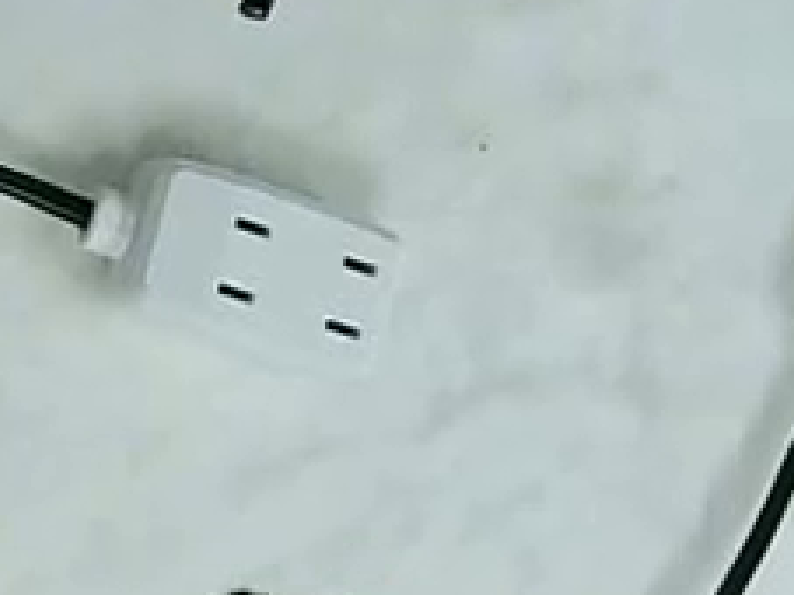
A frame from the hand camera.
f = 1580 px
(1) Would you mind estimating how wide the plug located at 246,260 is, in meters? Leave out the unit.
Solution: 0.027
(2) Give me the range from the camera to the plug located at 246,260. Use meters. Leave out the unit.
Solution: 0.269
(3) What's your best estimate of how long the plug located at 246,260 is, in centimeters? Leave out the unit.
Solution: 5.3
